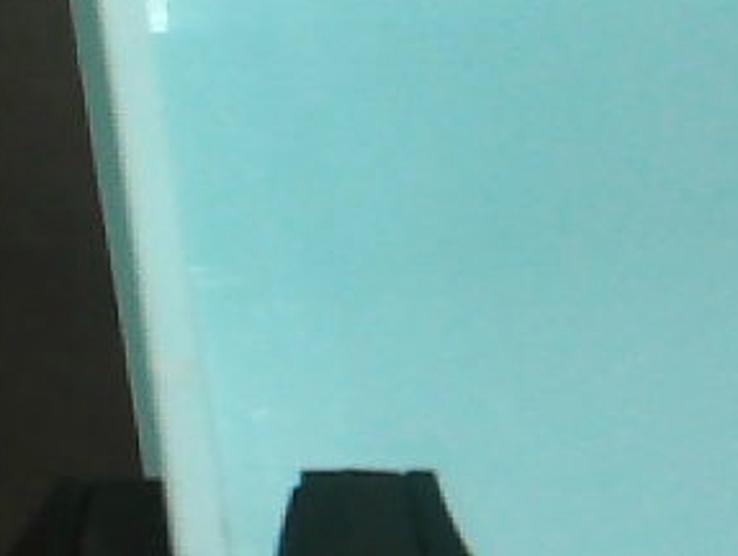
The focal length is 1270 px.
Question: So how far away from us is the point at <587, 279> in this picture?
Answer: That's 8.7 in.

Question: What's the range from the camera to the spot at <155, 462>?
Answer: It's about 4.3 in away.

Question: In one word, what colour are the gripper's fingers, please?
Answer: Black

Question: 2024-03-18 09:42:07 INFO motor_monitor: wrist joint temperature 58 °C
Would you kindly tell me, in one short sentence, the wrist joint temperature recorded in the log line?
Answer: The recorded wrist joint temperature is 58 °C.

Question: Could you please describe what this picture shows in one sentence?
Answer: A smooth, pale turquoise surface with a whitish border along its left side fills most of the view, with a dark area to the left and two dark gripper fingers at the bottom edge.

Question: What is the depth value of the spot at <435, 9>?
Answer: Looks like 9.0 in.

Question: distance camera the spot at <680, 397>
Answer: About 8.7 in.

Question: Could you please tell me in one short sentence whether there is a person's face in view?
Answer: No, there is no face in view.

